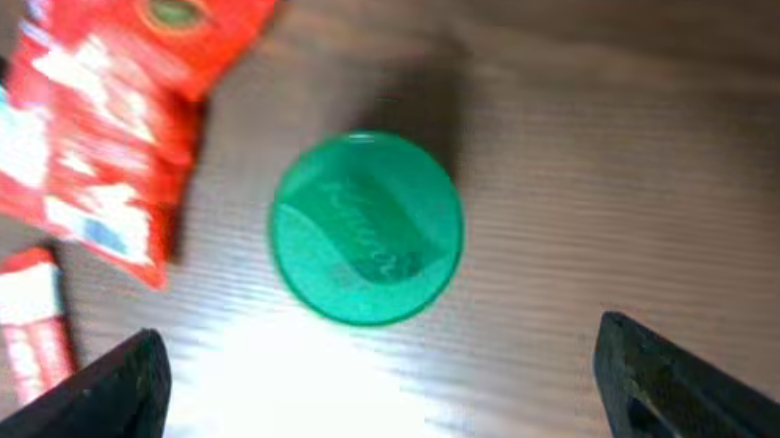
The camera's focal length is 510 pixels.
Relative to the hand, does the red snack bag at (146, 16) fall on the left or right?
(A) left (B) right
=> (A) left
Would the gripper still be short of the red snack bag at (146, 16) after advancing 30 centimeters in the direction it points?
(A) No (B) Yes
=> (A) No
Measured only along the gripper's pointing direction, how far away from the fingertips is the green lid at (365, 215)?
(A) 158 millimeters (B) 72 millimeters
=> (B) 72 millimeters
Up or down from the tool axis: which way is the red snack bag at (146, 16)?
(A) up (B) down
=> (A) up
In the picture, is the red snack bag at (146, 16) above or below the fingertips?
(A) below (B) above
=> (B) above
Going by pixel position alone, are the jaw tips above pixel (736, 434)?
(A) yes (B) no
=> (A) yes
